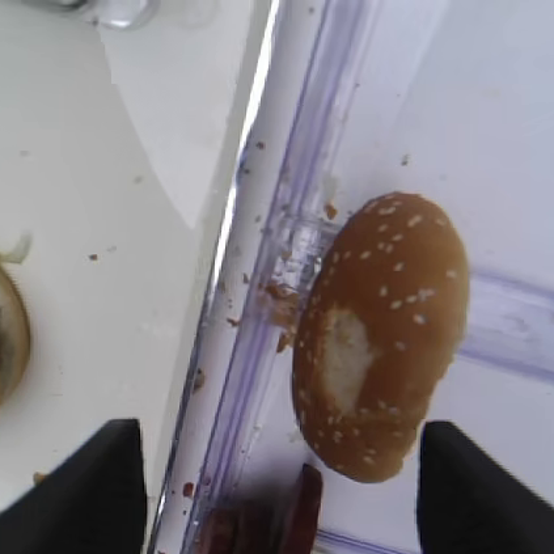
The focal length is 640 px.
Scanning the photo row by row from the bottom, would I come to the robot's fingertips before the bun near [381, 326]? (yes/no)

Yes.

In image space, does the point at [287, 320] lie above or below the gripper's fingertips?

The point at [287, 320] appears above the gripper's fingertips in the photo.

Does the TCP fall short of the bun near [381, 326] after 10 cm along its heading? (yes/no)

No

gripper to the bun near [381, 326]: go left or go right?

Pretty sure it's right.

